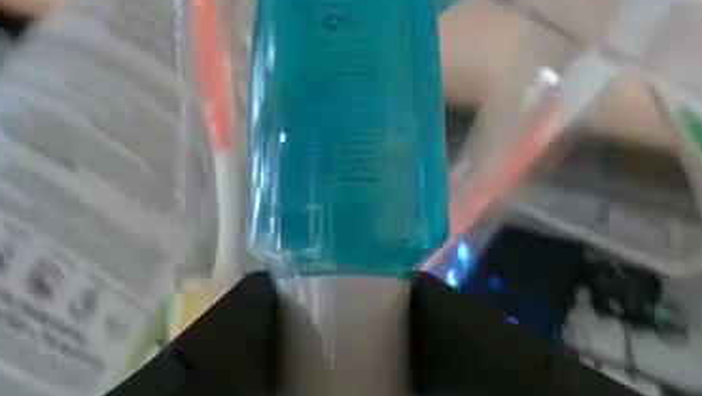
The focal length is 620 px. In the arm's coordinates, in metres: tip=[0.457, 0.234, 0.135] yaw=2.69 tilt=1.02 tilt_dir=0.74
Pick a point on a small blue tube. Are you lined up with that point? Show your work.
Small blue tube: at (347, 105)
Where the gripper would land if lowered straight down: above the image
Gap right in the image: about -0.013 m
Gap up in the image: about 0.025 m (as if seen from straight overhead; perspective puts the point's pixel below the landing spot)
Image right, in the arm's axes = (cos(yaw), sin(yaw)) = (cos(2.69), sin(2.69)) = (-0.900, 0.436)
Image up, in the arm's axes = (-sin(yaw), cos(yaw)) = (-0.436, -0.900)
Move = gap right * image right + gap up * image up = -0.013 * (-0.900, 0.436) + 0.025 * (-0.436, -0.900) = (0.001, -0.028) m
Target = tip + move = (0.457, 0.234) + (0.001, -0.028) = (0.458, 0.206) m
Distance to move = sqrt(0.001^2 + (-0.028)^2) = 0.028 m
Lined up (within 0.02 m)? 0.028 >= 0.02, so no
